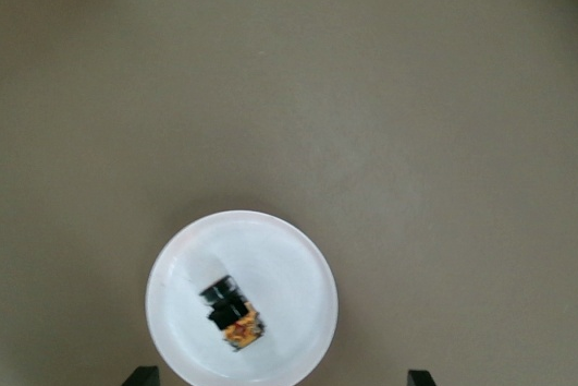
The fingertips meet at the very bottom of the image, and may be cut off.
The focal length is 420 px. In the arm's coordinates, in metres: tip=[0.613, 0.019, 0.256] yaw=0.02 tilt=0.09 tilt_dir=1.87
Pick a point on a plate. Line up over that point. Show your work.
Plate: at (282, 273)
Spot straight below the gripper: (308, 278)
Error right in the image ≈ -0.025 m
Error up in the image ≈ 0.005 m
Image right, in the arm's axes = (cos(yaw), sin(yaw)) = (cos(0.02), sin(0.02)) = (1.000, 0.020)
Image up, in the arm's axes = (-sin(yaw), cos(yaw)) = (-0.020, 1.000)
Move = error right × image right + error up × image up = -0.025 × (1.000, 0.020) + 0.005 × (-0.020, 1.000) = (-0.025, 0.005) m
New position = tip + move = (0.613, 0.019) + (-0.025, 0.005) = (0.588, 0.024) m
Distance to move = √((-0.025)² + 0.005²) = 0.025 m
Lined up before the move (within 0.02 m)? 0.025 ≥ 0.02, so no
